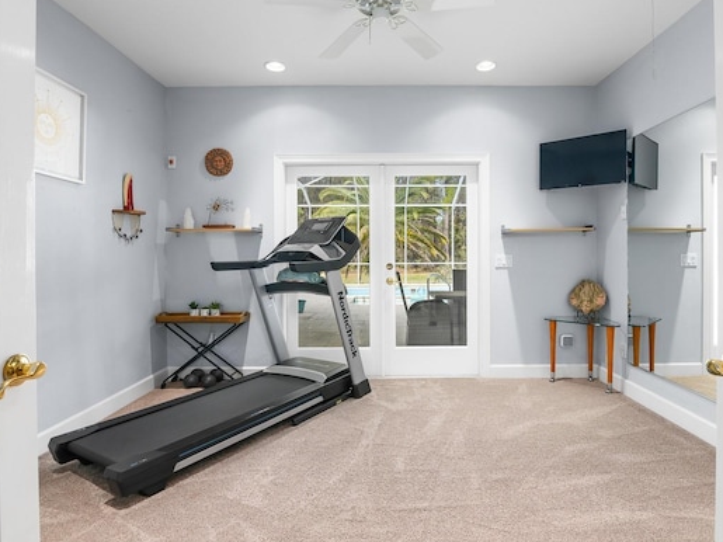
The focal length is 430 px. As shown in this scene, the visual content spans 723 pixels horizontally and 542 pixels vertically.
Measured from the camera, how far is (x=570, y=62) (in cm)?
345

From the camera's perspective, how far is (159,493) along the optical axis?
2.20 m

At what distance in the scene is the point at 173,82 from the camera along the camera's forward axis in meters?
3.99

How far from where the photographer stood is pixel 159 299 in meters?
4.07

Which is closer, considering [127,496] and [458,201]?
[127,496]

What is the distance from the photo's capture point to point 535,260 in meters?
3.97

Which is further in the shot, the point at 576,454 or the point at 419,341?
the point at 419,341

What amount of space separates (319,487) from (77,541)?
102 centimetres

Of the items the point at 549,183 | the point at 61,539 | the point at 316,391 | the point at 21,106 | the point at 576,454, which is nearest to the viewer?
the point at 21,106

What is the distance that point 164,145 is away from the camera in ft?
13.5

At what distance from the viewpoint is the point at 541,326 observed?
3999 mm

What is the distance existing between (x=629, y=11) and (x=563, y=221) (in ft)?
5.75

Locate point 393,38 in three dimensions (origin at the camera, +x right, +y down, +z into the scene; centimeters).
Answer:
(25, -173, 314)

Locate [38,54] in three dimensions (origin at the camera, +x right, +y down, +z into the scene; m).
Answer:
(-1.94, -1.31, 2.68)

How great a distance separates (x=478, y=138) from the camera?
3969 mm

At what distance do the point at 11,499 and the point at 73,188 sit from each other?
2610mm

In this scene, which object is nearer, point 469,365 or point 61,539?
point 61,539

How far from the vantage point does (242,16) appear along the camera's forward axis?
289 centimetres

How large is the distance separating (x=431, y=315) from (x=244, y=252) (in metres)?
1.89

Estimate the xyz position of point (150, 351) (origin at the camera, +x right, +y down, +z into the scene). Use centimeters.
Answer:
(-187, 72, 391)

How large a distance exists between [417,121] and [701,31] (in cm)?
217

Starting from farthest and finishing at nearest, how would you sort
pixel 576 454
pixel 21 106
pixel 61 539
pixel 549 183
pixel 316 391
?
pixel 549 183 → pixel 316 391 → pixel 576 454 → pixel 61 539 → pixel 21 106

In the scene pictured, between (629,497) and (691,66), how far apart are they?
271 centimetres
